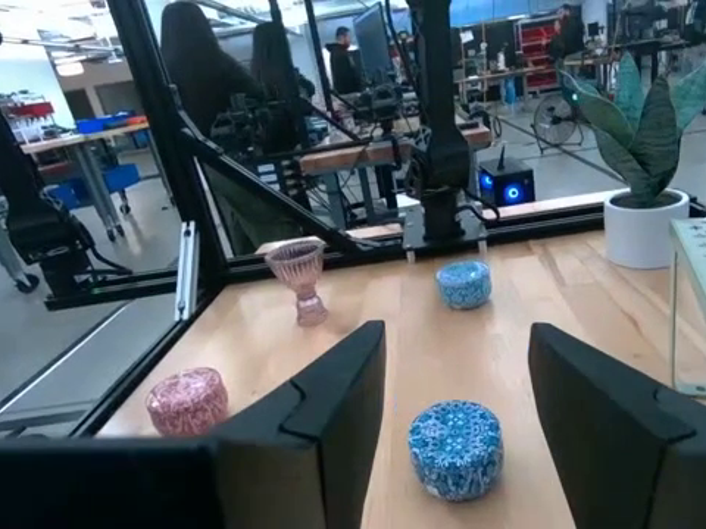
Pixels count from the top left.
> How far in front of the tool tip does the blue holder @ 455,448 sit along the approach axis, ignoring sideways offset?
5.6 inches
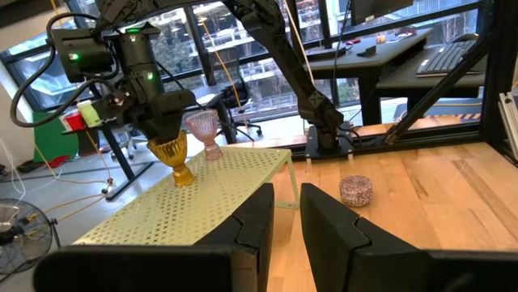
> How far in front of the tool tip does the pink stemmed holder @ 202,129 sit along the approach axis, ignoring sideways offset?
15.0 inches
